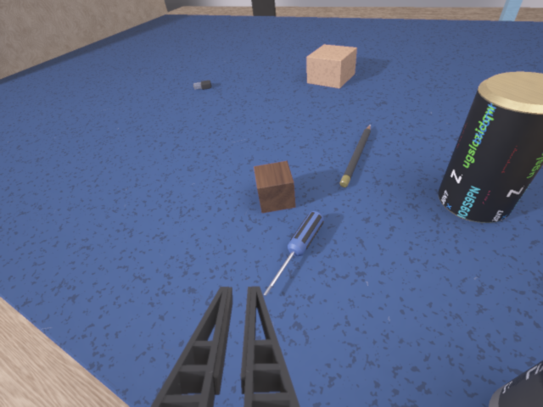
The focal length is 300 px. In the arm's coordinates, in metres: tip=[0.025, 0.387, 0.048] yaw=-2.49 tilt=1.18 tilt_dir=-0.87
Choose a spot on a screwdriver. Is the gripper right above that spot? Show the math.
Screwdriver: pixel (301, 240)
Where the gripper would land if lowered vertically: (273, 384)
Error right in the picture ≈ 0.031 m
Error up in the picture ≈ 0.113 m
Picture right, in the arm's axes = (cos(yaw), sin(yaw)) = (cos(-2.49), sin(-2.49)) = (-0.795, -0.606)
Picture up, in the arm's axes = (-sin(yaw), cos(yaw)) = (0.606, -0.795)
Move = error right × picture right + error up × picture up = 0.031 × (-0.795, -0.606) + 0.113 × (0.606, -0.795) = (0.044, -0.109) m
New position = tip + move = (0.025, 0.387) + (0.044, -0.109) = (0.069, 0.278) m
Length of the move = √(0.044² + (-0.109)²) = 0.118 m
Lined up (within 0.02 m)? 0.118 ≥ 0.02, so no
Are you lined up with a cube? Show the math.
Cube: pixel (275, 186)
Where the gripper would land if lowered vertically: (273, 384)
Error right in the picture ≈ 0.009 m
Error up in the picture ≈ 0.169 m
Picture right, in the arm's axes = (cos(yaw), sin(yaw)) = (cos(-2.49), sin(-2.49)) = (-0.795, -0.606)
Picture up, in the arm's axes = (-sin(yaw), cos(yaw)) = (0.606, -0.795)
Move = error right × picture right + error up × picture up = 0.009 × (-0.795, -0.606) + 0.169 × (0.606, -0.795) = (0.095, -0.140) m
New position = tip + move = (0.025, 0.387) + (0.095, -0.140) = (0.120, 0.247) m
Length of the move = √(0.095² + (-0.140)²) = 0.169 m
Lined up (within 0.02 m)? 0.169 ≥ 0.02, so no
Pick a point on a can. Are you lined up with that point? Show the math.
Can: pixel (496, 148)
Where the gripper would land if lowered vertically: (273, 384)
Error right in the picture ≈ 0.189 m
Error up in the picture ≈ 0.134 m
Picture right, in the arm's axes = (cos(yaw), sin(yaw)) = (cos(-2.49), sin(-2.49)) = (-0.795, -0.606)
Picture up, in the arm's axes = (-sin(yaw), cos(yaw)) = (0.606, -0.795)
Move = error right × picture right + error up × picture up = 0.189 × (-0.795, -0.606) + 0.134 × (0.606, -0.795) = (-0.069, -0.221) m
New position = tip + move = (0.025, 0.387) + (-0.069, -0.221) = (-0.044, 0.166) m
Length of the move = √((-0.069)² + (-0.221)²) = 0.232 m
Lined up (within 0.02 m)? 0.232 ≥ 0.02, so no
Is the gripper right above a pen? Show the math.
Pen: pixel (355, 158)
Where the gripper would land if lowered vertically: (273, 384)
Error right in the picture ≈ 0.108 m
Error up in the picture ≈ 0.239 m
Picture right, in the arm's axes = (cos(yaw), sin(yaw)) = (cos(-2.49), sin(-2.49)) = (-0.795, -0.606)
Picture up, in the arm's axes = (-sin(yaw), cos(yaw)) = (0.606, -0.795)
Move = error right × picture right + error up × picture up = 0.108 × (-0.795, -0.606) + 0.239 × (0.606, -0.795) = (0.059, -0.255) m
New position = tip + move = (0.025, 0.387) + (0.059, -0.255) = (0.084, 0.132) m
Length of the move = √(0.059² + (-0.255)²) = 0.262 m
Lined up (within 0.02 m)? 0.262 ≥ 0.02, so no
